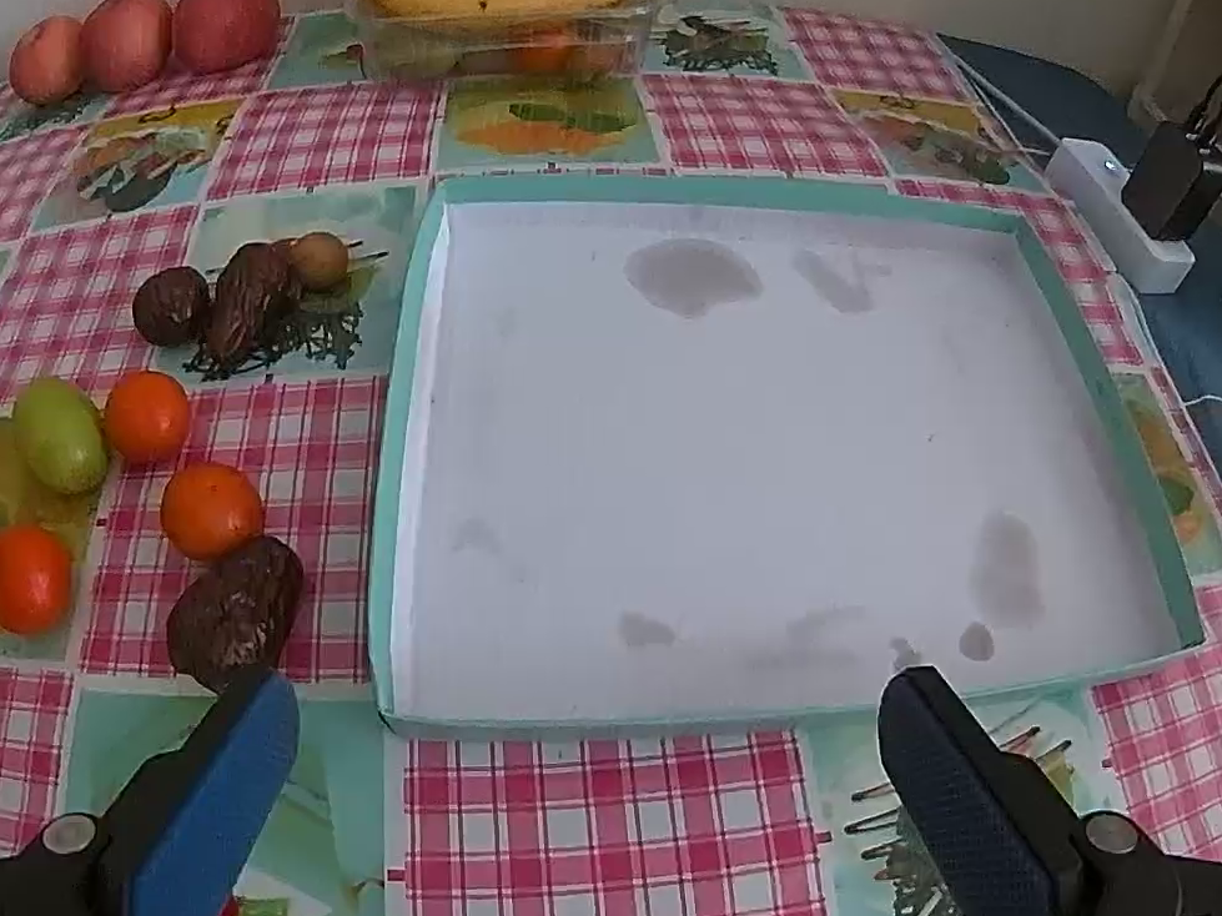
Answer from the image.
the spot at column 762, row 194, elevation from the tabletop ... 24 millimeters
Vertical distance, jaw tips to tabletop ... 107 millimeters
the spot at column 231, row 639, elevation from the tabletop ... 26 millimeters
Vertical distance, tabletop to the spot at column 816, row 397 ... 0 millimeters
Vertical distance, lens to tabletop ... 236 millimeters
